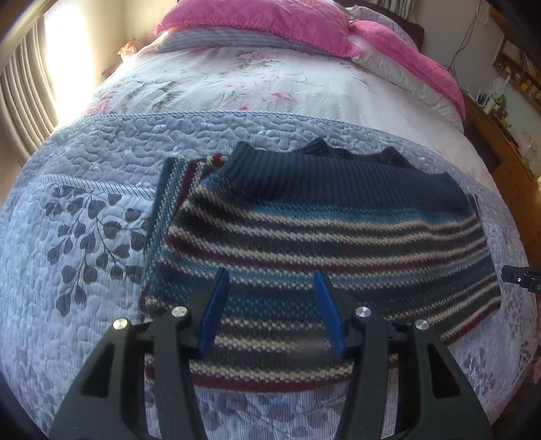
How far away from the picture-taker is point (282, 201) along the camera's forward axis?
220 mm

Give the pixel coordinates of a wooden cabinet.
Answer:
[500, 135]

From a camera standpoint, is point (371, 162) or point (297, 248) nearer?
point (297, 248)

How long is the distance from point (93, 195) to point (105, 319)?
15.7 cm

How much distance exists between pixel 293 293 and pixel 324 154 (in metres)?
0.189

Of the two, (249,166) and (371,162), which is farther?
(371,162)

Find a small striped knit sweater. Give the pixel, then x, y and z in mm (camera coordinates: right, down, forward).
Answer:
(304, 230), at (33, 8, 205)

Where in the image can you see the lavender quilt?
[84,202]

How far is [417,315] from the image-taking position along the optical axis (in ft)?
0.560

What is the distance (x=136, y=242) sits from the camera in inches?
7.61

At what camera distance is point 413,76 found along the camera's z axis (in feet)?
1.687

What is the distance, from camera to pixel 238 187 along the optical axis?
8.18 inches

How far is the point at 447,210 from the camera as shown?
0.812 feet

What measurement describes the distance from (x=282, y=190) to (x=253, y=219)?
48 millimetres

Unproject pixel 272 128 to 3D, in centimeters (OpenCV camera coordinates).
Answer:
(0.2, -14.2, 28.9)

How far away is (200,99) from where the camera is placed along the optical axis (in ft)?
0.998

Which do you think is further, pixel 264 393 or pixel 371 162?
pixel 371 162

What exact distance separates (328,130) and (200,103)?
0.733ft

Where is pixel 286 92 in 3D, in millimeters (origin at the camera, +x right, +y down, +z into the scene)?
(29, -244, 333)

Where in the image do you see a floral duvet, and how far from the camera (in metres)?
[236, 81], 0.344 metres

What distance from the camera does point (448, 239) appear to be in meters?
0.220
